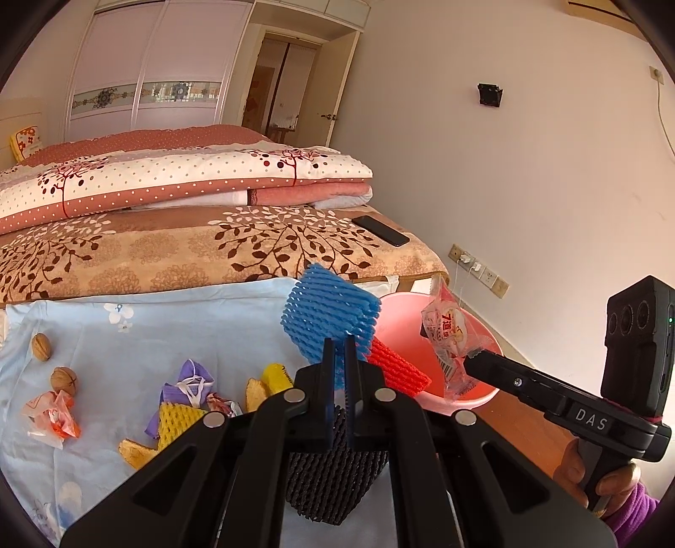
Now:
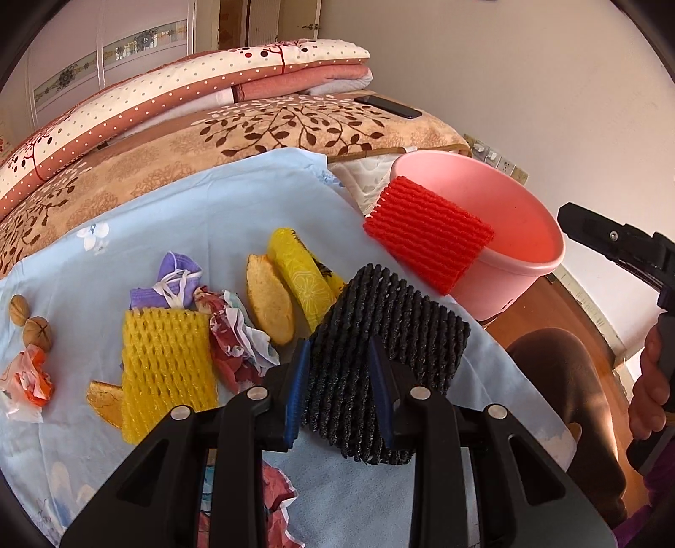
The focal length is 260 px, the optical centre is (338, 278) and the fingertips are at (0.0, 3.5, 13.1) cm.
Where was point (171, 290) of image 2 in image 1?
[192, 391]
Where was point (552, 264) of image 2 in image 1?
[483, 399]
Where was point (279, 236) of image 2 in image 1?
[273, 369]
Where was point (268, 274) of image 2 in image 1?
[262, 395]
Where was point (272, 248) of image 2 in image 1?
[266, 376]
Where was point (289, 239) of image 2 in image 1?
[279, 373]
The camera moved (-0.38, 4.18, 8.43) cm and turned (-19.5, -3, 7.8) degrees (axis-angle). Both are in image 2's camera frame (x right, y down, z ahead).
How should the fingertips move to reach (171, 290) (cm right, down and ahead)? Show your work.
In image 1: (192, 391)
Lens distortion: too large to triangulate
Estimated depth: about 14.9 cm
Right of the camera: about -11.2 cm
Down from the camera: about 0.9 cm
From the fingertips = (right, down, depth) - fingertips = (-11.2, 0.9, 14.9) - (0.0, 3.5, 13.1) = (-11.2, -2.6, 1.8) cm
Is that point where the fingertips would close? no
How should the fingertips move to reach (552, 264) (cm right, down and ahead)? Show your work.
In image 1: (483, 399)
Lens distortion: too large to triangulate
Estimated depth: about 17.9 cm
Right of the camera: about 19.8 cm
Down from the camera: about -1.2 cm
From the fingertips = (right, down, depth) - fingertips = (19.8, -1.2, 17.9) - (0.0, 3.5, 13.1) = (19.8, -4.7, 4.8) cm
Is that point where the fingertips would close? no
